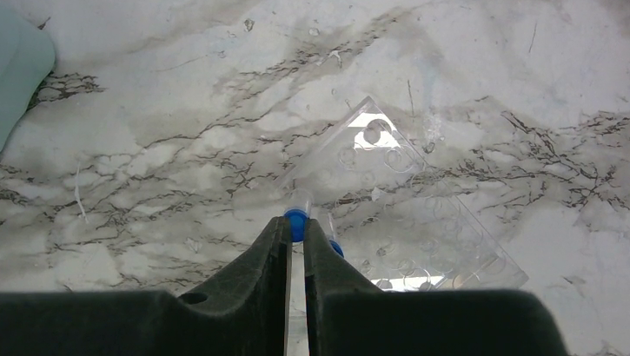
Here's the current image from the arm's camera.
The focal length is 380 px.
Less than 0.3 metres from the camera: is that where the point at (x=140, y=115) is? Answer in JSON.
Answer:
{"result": true}
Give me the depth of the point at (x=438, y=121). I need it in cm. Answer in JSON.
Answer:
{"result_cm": 23.6}
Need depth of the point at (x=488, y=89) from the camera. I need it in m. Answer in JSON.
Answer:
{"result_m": 0.234}
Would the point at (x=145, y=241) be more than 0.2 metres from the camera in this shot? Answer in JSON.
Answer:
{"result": true}
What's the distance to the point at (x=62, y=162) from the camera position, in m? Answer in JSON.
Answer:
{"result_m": 0.243}
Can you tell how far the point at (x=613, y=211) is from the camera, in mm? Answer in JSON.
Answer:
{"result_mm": 235}
